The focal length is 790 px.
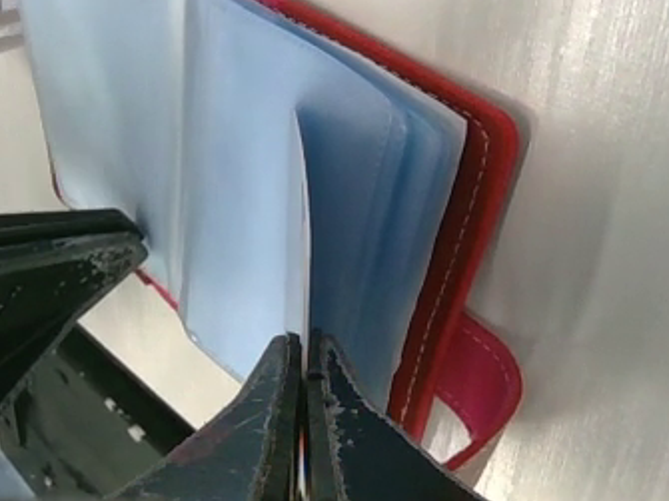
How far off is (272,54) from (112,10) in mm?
53

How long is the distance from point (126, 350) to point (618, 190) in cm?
20.0

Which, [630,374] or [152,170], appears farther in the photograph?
[152,170]

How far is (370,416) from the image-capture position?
10.1 cm

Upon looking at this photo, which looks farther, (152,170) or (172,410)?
(172,410)

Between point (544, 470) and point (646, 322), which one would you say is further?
point (544, 470)

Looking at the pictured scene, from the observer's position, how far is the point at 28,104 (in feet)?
0.876

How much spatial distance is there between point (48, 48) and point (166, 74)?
0.050 meters

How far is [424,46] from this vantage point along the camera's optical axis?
135 millimetres

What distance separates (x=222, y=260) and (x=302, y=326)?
0.136 ft

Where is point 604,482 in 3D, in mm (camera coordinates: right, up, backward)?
(47, -40, -137)

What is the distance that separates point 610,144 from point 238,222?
3.46 inches

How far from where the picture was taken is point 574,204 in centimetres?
12.3

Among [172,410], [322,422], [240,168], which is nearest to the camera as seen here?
[322,422]

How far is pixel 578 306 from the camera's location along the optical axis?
0.129 m

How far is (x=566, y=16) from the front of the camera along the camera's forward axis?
0.114 m

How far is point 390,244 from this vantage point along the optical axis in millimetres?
141

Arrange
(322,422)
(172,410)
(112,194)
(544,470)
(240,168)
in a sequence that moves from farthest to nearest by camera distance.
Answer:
(172,410)
(112,194)
(240,168)
(544,470)
(322,422)

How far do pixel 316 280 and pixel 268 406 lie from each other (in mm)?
55

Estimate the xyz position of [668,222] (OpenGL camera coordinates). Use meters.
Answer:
(0.048, 0.004, -0.113)

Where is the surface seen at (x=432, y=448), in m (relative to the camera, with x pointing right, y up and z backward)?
(0.021, -0.042, -0.168)

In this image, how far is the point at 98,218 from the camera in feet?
0.707

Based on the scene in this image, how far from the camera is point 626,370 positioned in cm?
12.6
